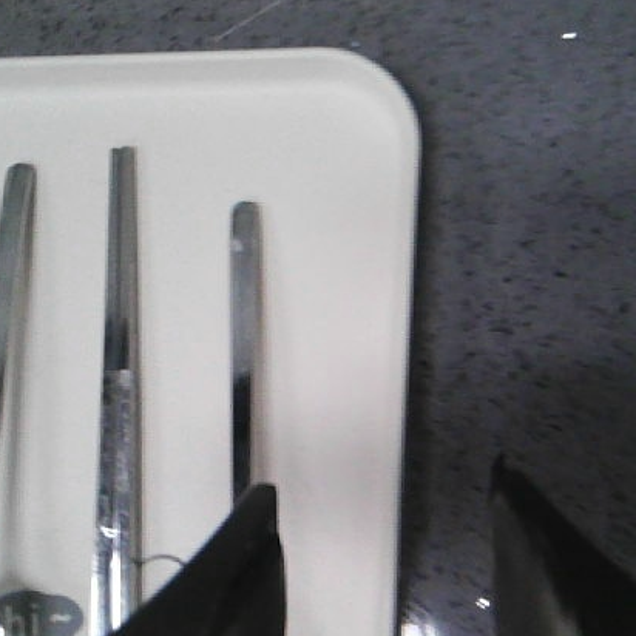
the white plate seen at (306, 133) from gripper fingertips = 0.163 m
